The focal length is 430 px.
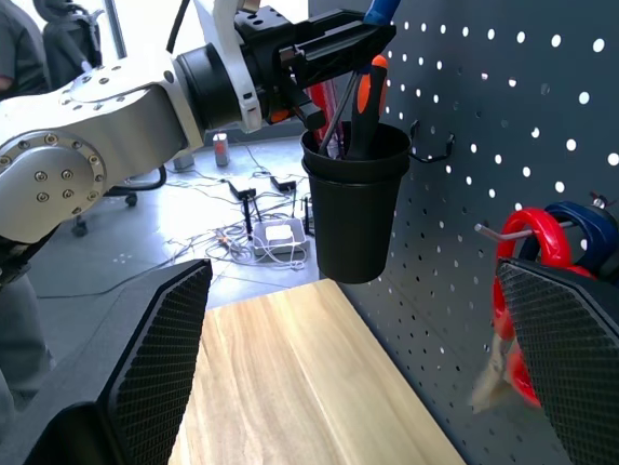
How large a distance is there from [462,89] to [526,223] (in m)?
0.130

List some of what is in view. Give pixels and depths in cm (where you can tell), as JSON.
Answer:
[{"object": "person", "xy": [4, 48]}, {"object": "black cup", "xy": [354, 212], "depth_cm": 30.7}]

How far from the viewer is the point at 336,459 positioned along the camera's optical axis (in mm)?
393

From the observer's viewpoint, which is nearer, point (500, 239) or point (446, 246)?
point (500, 239)

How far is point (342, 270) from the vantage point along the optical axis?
1.116 ft

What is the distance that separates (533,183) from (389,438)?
0.938 feet

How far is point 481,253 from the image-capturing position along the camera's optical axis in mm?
304

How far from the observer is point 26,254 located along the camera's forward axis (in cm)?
25.1

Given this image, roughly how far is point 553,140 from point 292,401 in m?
0.357

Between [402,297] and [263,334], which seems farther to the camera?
[263,334]

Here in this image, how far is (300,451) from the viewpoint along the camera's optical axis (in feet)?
1.318

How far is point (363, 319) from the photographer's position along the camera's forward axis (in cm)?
56.5

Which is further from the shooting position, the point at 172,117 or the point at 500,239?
the point at 172,117

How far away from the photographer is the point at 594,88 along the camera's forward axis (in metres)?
0.194

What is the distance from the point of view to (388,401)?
0.446 meters

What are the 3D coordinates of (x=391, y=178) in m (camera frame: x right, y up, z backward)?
(0.057, 0.037, -0.297)

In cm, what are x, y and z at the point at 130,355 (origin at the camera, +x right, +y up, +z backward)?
(-2.7, -1.9, -6.5)

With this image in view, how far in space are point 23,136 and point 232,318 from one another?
1.325ft
